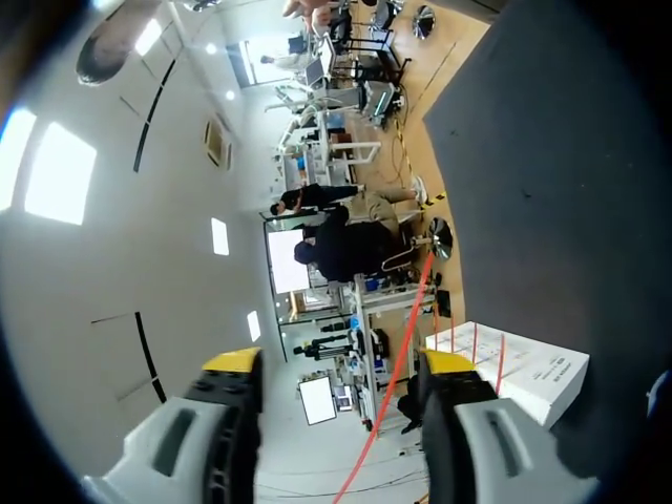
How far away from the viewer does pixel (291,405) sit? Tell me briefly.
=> Roughly 349 centimetres from the viewpoint.
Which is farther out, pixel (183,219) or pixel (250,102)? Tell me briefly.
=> Farther: pixel (250,102)
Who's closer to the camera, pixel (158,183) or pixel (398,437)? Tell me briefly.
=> Pixel (158,183) is closer.
